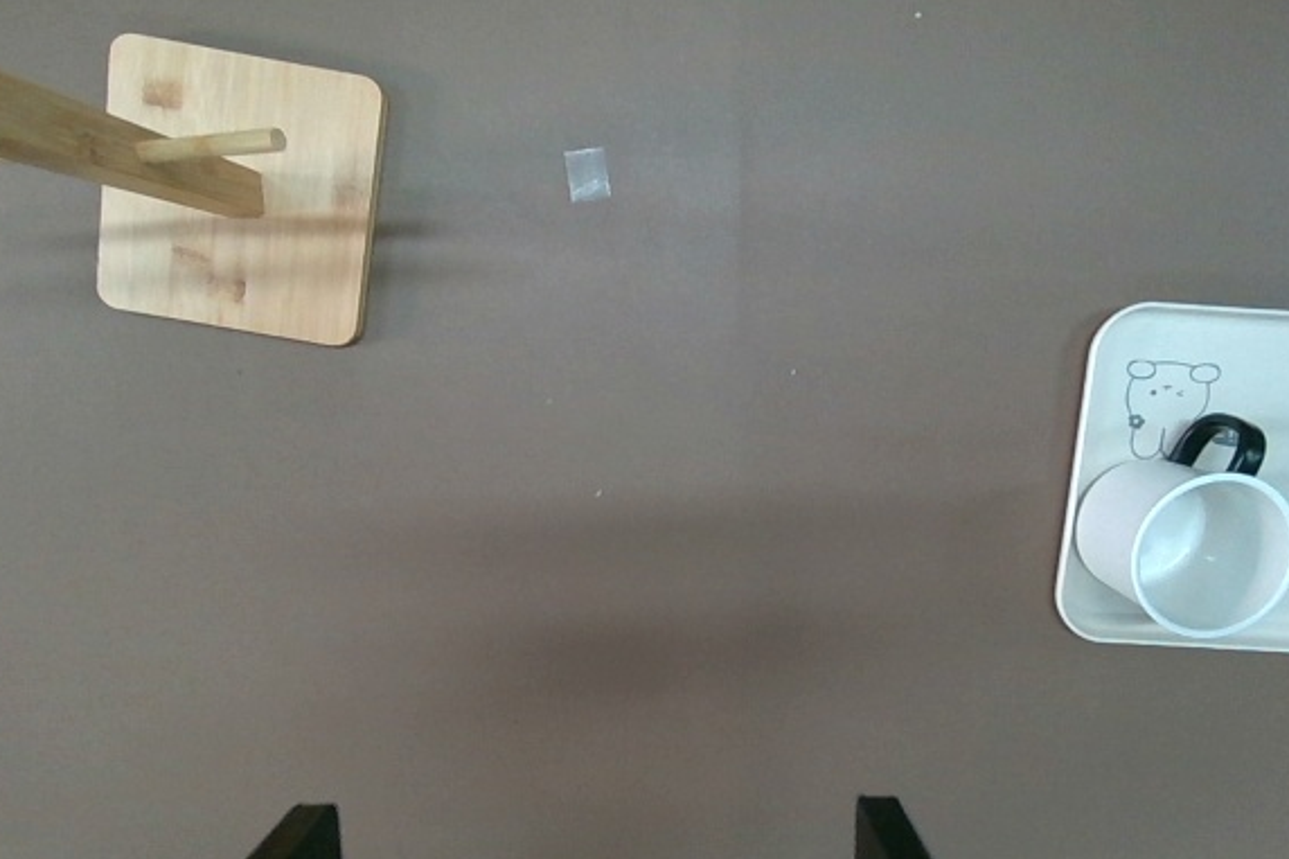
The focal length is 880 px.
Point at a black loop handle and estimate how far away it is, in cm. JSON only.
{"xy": [1199, 434], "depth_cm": 53.7}
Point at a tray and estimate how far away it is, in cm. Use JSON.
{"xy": [1170, 366], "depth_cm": 54.6}
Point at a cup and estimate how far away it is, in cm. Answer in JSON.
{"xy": [1199, 546], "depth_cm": 55.6}
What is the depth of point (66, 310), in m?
0.540
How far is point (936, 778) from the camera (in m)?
0.595
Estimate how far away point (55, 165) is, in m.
0.357
